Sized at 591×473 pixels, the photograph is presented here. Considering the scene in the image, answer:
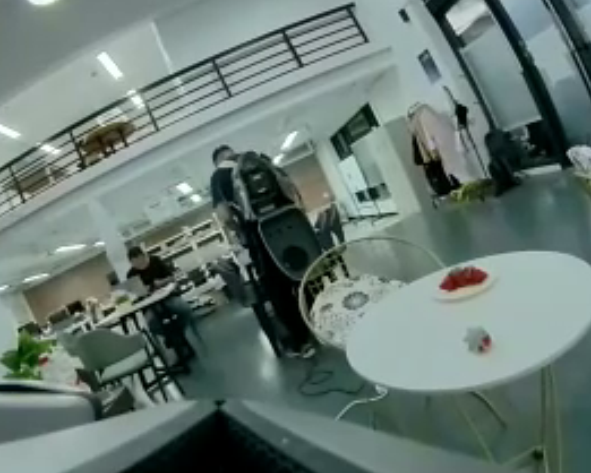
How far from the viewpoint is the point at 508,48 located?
365.5cm

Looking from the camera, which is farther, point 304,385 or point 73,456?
point 304,385

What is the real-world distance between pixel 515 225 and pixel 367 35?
4151 millimetres

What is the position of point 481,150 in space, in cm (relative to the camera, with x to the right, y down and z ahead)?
(250.2, -112.8, 438.6)

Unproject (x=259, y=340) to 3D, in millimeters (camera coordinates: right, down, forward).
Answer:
(-314, 954, 3037)

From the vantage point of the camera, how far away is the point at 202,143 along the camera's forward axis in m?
4.84

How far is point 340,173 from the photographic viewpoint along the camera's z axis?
6569mm

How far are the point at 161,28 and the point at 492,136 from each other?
5.03 meters

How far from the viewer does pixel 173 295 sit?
3246mm

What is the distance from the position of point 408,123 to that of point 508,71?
64.80 inches

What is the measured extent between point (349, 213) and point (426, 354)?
610.6cm

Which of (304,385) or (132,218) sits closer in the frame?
(304,385)

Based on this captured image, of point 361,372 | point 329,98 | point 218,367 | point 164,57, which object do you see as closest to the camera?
point 361,372

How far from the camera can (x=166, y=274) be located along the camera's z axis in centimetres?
359.4

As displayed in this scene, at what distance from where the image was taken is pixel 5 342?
9.021 feet

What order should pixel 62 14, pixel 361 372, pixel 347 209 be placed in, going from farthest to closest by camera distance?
1. pixel 347 209
2. pixel 62 14
3. pixel 361 372

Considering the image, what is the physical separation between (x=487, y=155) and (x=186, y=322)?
4338 millimetres

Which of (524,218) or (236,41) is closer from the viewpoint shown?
(524,218)

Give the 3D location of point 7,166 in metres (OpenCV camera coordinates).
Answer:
(-4.708, -1.210, 4.362)

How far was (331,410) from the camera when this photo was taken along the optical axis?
1.63 metres

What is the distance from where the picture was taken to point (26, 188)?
443.7 centimetres

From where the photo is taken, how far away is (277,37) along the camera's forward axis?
5025mm

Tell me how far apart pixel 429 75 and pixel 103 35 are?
4.91 meters
